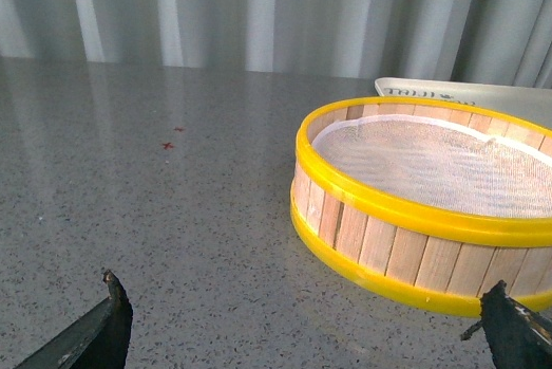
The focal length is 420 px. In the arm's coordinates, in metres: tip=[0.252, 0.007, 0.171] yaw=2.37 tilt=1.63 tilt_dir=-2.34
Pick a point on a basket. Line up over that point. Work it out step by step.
Basket: at (431, 257)
Going straight down, the gripper lands: below the picture
Offset right in the picture ≈ 0.084 m
Offset up in the picture ≈ 0.116 m
Picture right, in the arm's axes = (cos(yaw), sin(yaw)) = (cos(2.37), sin(2.37)) = (-0.717, 0.697)
Picture up, in the arm's axes = (-sin(yaw), cos(yaw)) = (-0.697, -0.717)
Move = offset right · picture right + offset up · picture up = 0.084 · (-0.717, 0.697) + 0.116 · (-0.697, -0.717) = (-0.141, -0.025) m
Goal = tip + move = (0.252, 0.007) + (-0.141, -0.025) = (0.111, -0.018) m
Distance to move = √((-0.141)² + (-0.025)²) = 0.143 m
Lined up already (within 0.02 m)? 0.143 ≥ 0.02, so no
